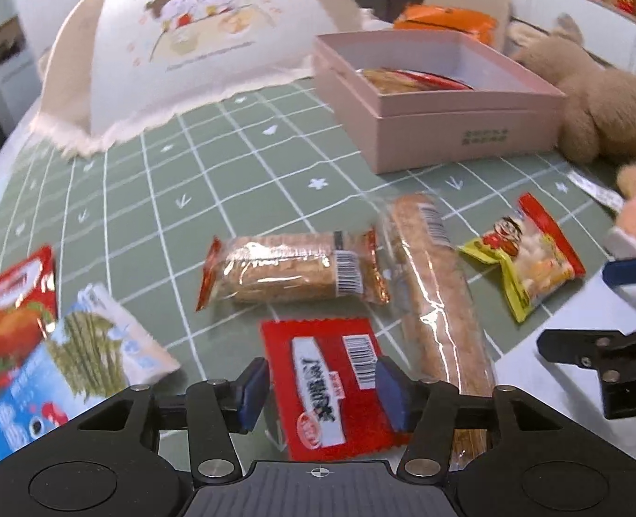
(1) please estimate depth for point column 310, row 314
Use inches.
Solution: 8 inches.
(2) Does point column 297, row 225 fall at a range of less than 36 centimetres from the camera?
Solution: Yes.
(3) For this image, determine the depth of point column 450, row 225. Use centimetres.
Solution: 23 centimetres.
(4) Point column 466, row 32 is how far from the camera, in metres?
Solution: 0.38 metres.
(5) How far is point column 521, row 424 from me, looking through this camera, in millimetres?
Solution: 74 millimetres.
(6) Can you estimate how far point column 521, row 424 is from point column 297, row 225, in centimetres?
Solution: 19 centimetres.
